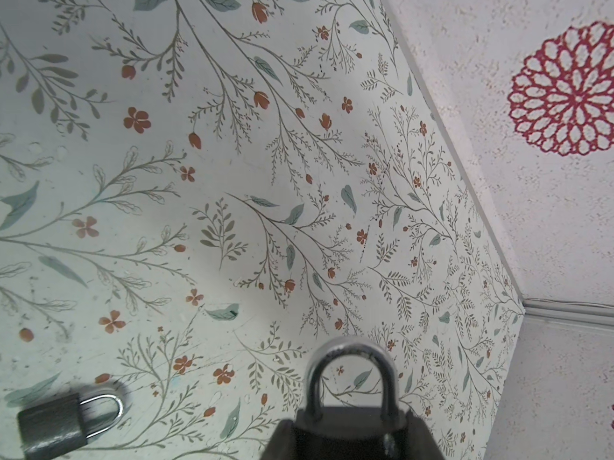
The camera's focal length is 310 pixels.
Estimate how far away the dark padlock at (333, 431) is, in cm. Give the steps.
Actual size ≈ 3.0 cm
Opposite edges: (295, 431), (405, 431)
Apparent size = 405 - 295 = 110 px
Distance from the camera = focal length · actual size / apparent size = 310 · 3.0 / 110 = 8.5 cm
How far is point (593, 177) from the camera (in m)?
0.483
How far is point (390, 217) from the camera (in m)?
0.412
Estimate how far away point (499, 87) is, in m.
0.456
